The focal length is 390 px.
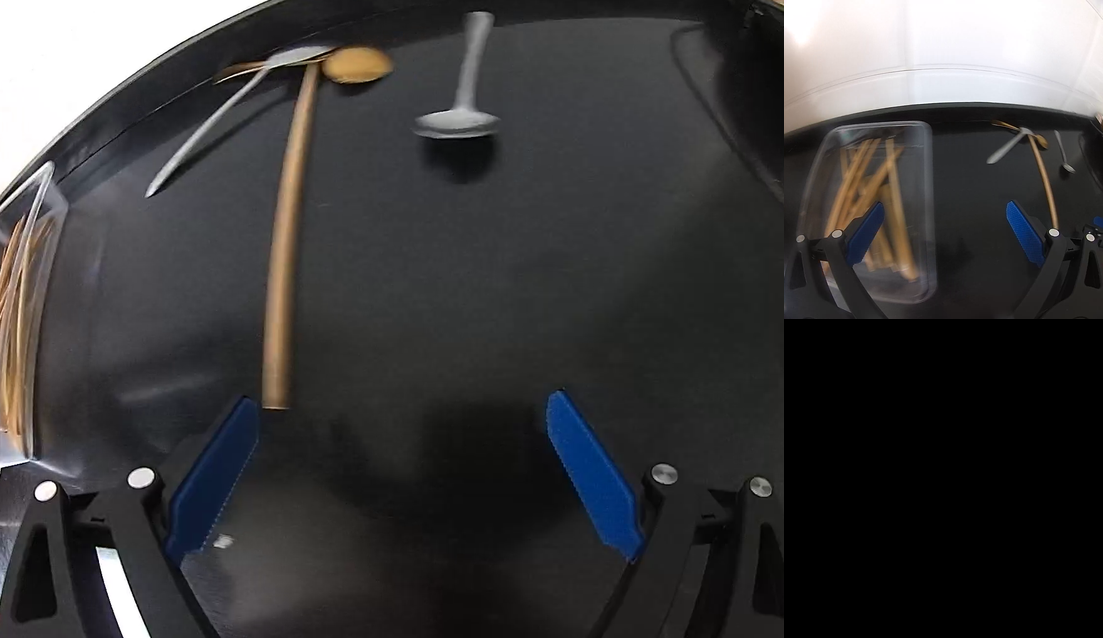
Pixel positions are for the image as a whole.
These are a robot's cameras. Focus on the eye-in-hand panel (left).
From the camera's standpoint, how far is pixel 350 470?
0.482 feet

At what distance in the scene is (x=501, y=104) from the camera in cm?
18.7

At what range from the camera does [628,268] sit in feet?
0.475

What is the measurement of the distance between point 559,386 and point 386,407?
0.069 m

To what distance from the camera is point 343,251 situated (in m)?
0.178

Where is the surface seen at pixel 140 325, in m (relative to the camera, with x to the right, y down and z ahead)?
(-0.148, 0.007, 0.194)

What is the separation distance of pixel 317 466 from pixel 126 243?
20.6cm

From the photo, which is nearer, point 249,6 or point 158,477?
point 158,477

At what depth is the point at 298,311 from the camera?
174mm

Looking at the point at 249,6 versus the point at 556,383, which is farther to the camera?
the point at 249,6

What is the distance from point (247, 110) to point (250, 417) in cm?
22.4

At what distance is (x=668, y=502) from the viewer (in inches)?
2.45

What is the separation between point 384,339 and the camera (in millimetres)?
161

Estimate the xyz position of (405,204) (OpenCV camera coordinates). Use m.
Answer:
(0.006, -0.055, 0.179)

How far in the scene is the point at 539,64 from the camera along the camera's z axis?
0.631ft

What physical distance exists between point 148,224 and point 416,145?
0.186 metres

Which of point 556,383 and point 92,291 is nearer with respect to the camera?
point 556,383
